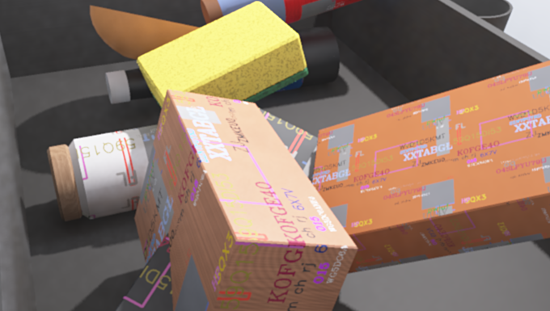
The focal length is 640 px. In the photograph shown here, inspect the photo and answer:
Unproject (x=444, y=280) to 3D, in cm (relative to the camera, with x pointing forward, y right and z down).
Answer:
(44.7, 11.9, 8.8)

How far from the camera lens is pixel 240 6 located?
1.975ft

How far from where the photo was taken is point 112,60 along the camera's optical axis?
0.73m

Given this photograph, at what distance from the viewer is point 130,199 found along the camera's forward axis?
1.574 feet

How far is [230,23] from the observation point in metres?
0.52

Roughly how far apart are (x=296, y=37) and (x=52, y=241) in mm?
237

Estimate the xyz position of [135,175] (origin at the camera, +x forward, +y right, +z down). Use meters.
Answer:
(0.473, -0.103, 0.015)

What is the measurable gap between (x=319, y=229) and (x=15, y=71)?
1.672 feet

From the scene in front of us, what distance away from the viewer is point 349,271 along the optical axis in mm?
377

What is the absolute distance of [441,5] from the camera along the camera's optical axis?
58.1cm

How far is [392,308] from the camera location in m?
0.42

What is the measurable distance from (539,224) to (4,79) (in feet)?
1.57

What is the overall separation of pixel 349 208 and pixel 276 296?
85 mm

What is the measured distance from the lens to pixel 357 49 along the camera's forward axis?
753 mm

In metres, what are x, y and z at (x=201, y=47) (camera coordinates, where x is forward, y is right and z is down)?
(0.502, -0.057, -0.085)

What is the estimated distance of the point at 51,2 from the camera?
2.198 feet
